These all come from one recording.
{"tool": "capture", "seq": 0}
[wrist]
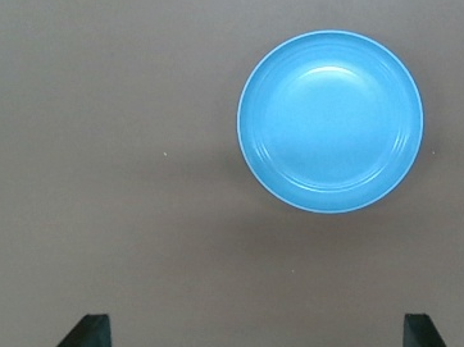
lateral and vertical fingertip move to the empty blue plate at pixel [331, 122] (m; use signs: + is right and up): 0.055, 0.045
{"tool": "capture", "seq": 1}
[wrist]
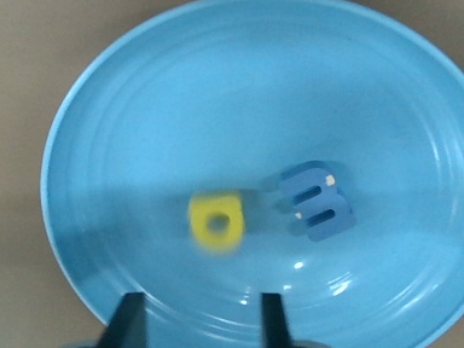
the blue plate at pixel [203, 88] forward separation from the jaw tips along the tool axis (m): 0.042
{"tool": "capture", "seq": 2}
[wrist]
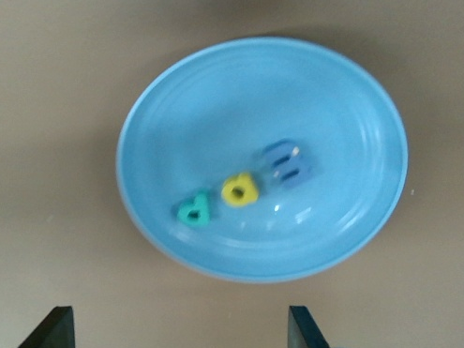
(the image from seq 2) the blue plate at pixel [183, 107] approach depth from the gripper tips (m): 0.092
